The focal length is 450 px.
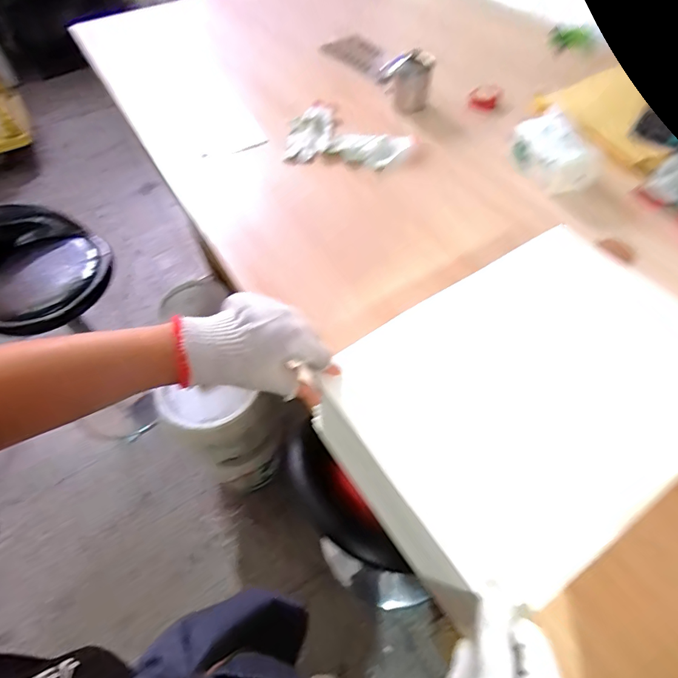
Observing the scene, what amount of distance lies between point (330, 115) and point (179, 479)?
1.119 m

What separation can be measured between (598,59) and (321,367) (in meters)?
1.283

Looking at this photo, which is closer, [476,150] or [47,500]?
[476,150]

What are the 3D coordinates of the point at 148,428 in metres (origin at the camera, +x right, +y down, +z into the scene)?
(-0.631, 0.297, 1.483)

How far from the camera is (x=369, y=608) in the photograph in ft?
3.911

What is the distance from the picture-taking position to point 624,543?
0.599 metres

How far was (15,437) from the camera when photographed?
14.29 inches

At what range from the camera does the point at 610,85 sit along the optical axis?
969mm

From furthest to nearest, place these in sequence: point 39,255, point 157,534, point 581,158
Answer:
1. point 157,534
2. point 39,255
3. point 581,158

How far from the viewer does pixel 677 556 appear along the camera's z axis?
1.830ft

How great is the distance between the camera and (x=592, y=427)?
43.9 centimetres

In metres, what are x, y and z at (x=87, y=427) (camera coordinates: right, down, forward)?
(-0.826, 0.291, 1.463)

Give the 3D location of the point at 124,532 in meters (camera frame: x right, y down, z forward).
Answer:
(-0.629, 0.568, 1.309)

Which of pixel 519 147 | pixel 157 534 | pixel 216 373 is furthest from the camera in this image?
pixel 157 534

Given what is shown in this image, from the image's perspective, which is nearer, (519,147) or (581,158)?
(581,158)

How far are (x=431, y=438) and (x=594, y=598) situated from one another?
14.82 inches

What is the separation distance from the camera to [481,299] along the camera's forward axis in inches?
19.97

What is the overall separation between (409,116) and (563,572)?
3.335 feet

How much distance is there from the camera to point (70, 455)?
4.703ft

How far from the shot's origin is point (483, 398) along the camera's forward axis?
0.464m

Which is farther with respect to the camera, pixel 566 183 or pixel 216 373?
pixel 566 183

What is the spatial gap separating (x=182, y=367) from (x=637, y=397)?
1.435 feet

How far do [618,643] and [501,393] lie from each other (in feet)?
1.209
